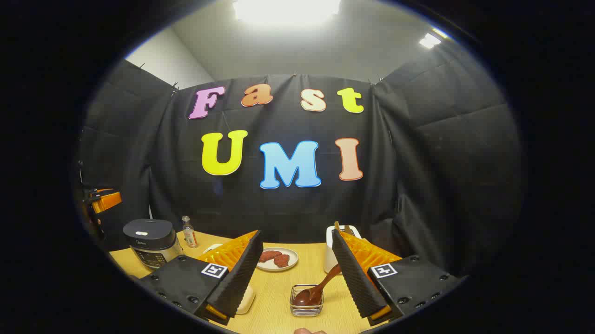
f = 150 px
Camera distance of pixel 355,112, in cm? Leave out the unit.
95.7

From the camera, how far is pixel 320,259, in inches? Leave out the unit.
21.6

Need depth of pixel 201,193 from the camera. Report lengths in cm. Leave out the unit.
78.4

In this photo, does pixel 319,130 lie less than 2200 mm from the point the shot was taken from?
yes

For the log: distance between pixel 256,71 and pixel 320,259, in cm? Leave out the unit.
260.2

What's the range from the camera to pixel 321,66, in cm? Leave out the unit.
165.4

